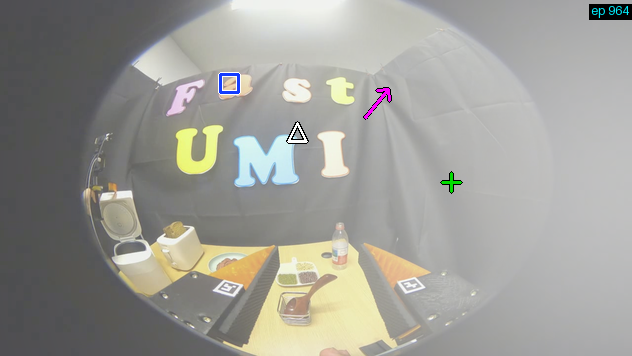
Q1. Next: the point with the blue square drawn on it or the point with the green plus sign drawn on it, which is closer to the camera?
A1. The point with the green plus sign drawn on it

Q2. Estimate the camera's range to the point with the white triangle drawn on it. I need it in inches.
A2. 33.2 inches

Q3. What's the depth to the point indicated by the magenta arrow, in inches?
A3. 34.2 inches

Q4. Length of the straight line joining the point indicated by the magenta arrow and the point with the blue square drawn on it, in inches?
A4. 43.2 inches

